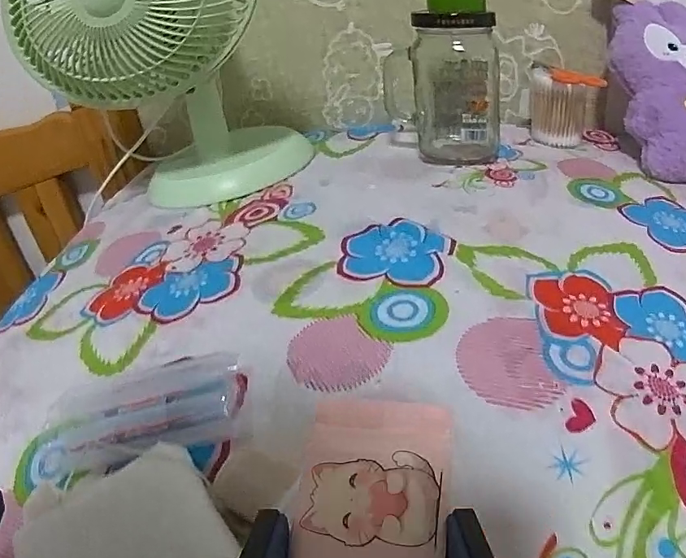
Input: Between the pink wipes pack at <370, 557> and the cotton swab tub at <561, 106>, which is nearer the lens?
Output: the pink wipes pack
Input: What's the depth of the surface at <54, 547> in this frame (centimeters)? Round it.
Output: 14 centimeters
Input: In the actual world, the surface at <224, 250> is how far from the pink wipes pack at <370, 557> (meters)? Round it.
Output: 0.29 meters
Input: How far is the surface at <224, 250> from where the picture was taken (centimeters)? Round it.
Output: 36 centimeters
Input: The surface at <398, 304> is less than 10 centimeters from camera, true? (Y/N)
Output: N
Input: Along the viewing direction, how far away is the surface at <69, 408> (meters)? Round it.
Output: 0.24 meters
